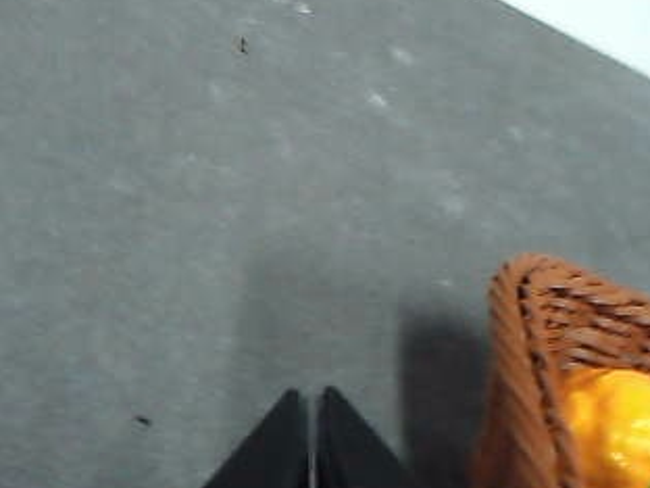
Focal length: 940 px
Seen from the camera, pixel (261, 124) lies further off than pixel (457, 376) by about 68 millimeters.
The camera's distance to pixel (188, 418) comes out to 281 millimeters.
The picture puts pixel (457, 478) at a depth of 316 millimeters.
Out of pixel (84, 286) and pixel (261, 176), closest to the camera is pixel (84, 286).
